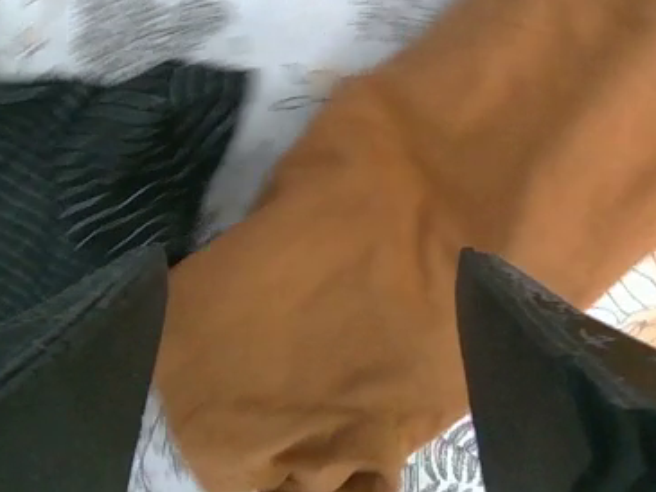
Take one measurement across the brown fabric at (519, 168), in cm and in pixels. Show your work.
Actual size ≈ 8.4 cm
Edge pixels: (412, 46), (615, 278)
Apparent size = √((615 − 412)² + (278 − 46)²) = 308 px
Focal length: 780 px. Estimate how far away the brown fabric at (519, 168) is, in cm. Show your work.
Depth = focal length × actual size / apparent size = 780 × 8.4 / 308 = 21.3 cm
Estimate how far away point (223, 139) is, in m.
0.238
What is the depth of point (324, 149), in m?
0.221
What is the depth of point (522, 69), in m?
0.204
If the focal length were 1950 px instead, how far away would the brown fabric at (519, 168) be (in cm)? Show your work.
Depth = focal length × actual size / apparent size = 1950 × 8.4 / 308 = 53.2 cm
